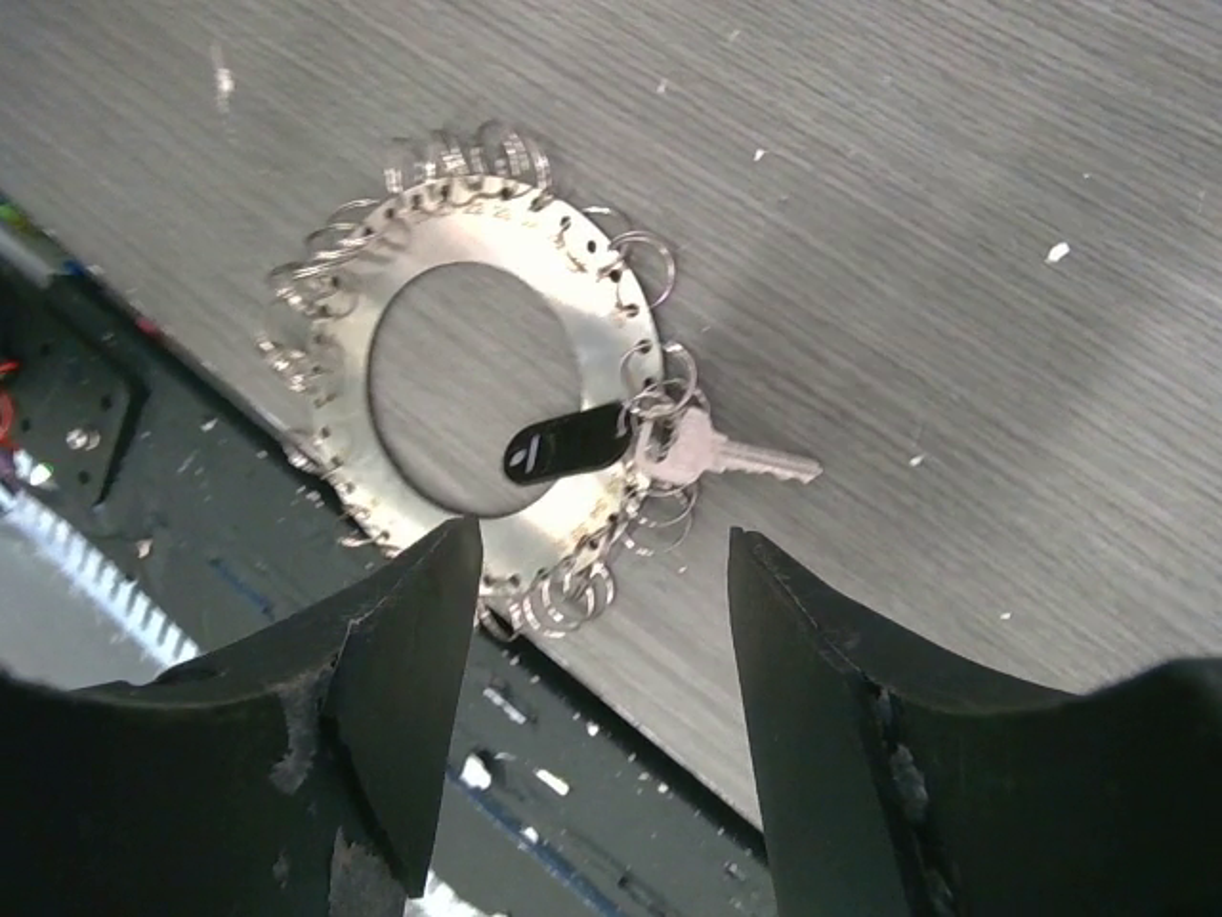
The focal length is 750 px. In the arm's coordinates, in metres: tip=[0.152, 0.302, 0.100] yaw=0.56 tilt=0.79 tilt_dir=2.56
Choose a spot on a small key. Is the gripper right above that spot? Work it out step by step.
Small key: at (697, 449)
Spot straight below the gripper: (714, 475)
Offset right in the image ≈ -0.005 m
Offset up in the image ≈ 0.008 m
Image right, in the arm's axes = (cos(yaw), sin(yaw)) = (cos(0.56), sin(0.56)) = (0.847, 0.531)
Image up, in the arm's axes = (-sin(yaw), cos(yaw)) = (-0.531, 0.847)
Move = offset right × image right + offset up × image up = -0.005 × (0.847, 0.531) + 0.008 × (-0.531, 0.847) = (-0.008, 0.004) m
New position = tip + move = (0.152, 0.302) + (-0.008, 0.004) = (0.144, 0.306) m
Distance to move = √((-0.008)² + 0.004²) = 0.009 m
Lined up (within 0.02 m)? 0.009 < 0.02, so yes
